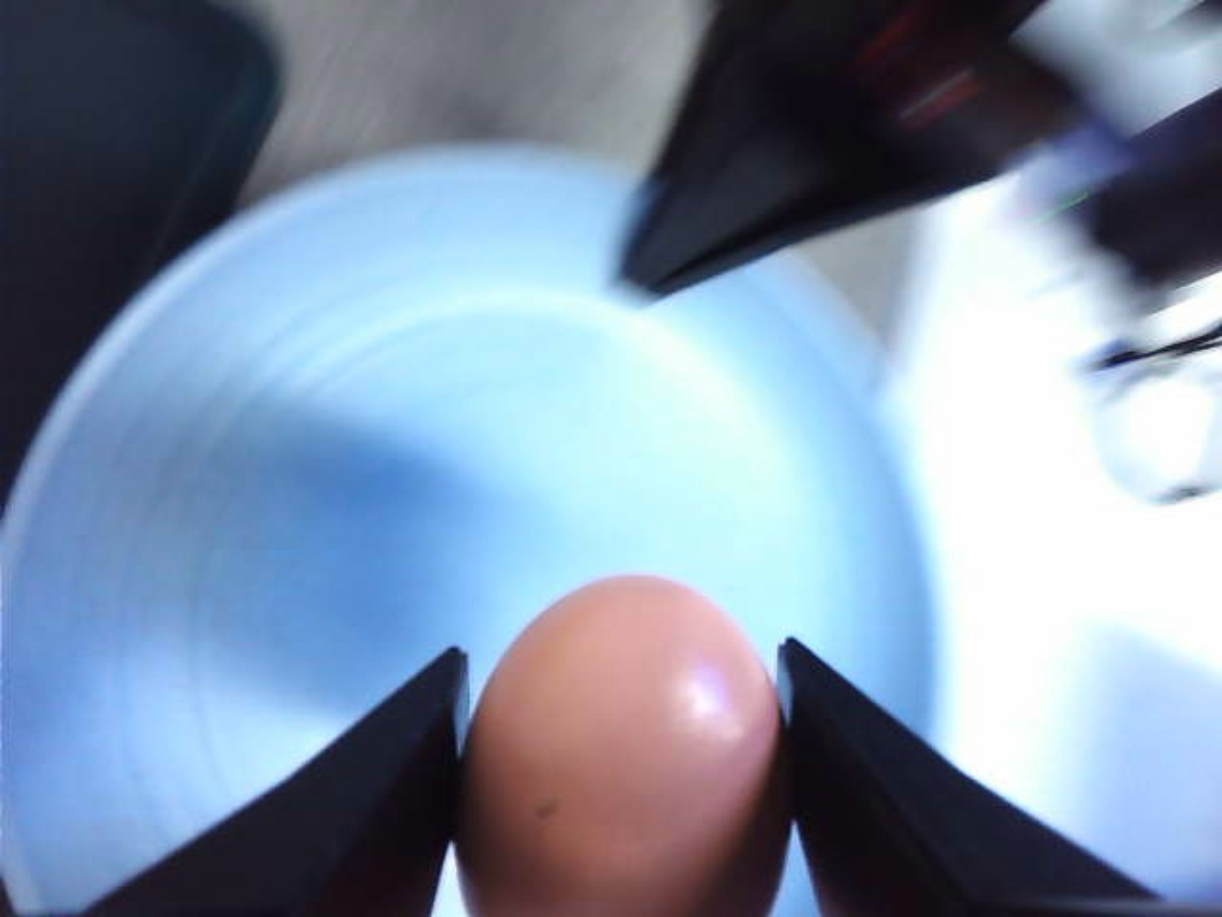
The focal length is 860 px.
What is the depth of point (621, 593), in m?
0.111
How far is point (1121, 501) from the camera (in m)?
0.335
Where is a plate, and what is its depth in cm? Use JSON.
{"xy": [289, 535], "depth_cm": 21.8}
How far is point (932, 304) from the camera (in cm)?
32.3
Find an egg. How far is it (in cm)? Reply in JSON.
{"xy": [621, 755], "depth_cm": 9.3}
